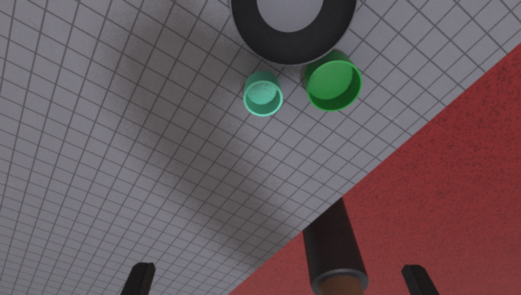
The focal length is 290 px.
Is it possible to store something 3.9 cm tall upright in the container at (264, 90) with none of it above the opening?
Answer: Nope.
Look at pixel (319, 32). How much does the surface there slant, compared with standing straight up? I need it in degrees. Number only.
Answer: 38
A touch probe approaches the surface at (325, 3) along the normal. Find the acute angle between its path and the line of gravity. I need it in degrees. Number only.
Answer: 48
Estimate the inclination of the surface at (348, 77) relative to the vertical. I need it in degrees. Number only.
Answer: 90
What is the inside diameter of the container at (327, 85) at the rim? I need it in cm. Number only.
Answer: 4.4
